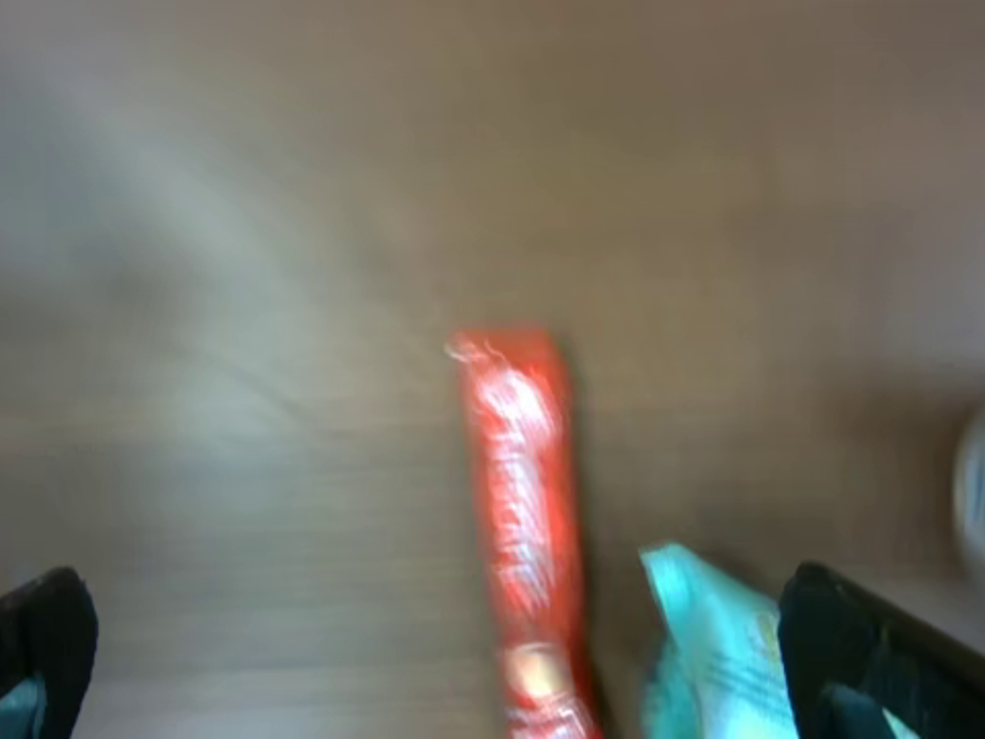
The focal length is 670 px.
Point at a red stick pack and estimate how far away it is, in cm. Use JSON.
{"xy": [514, 378], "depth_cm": 24.0}
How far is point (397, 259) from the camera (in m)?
0.255
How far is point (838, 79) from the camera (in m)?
0.235
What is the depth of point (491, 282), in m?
0.248
